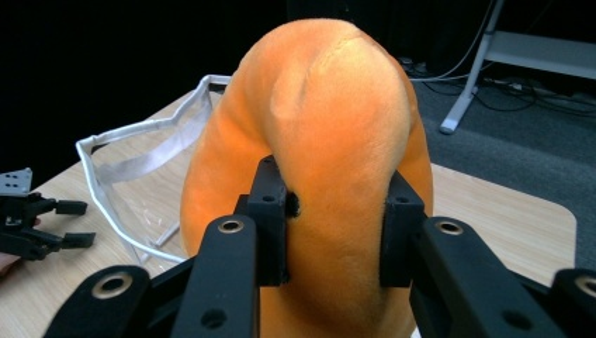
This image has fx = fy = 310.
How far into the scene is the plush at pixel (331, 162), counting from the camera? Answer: about 75 mm
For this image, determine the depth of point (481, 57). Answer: about 1528 mm
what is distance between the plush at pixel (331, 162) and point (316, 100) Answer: about 16 mm
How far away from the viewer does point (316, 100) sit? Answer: about 75 mm
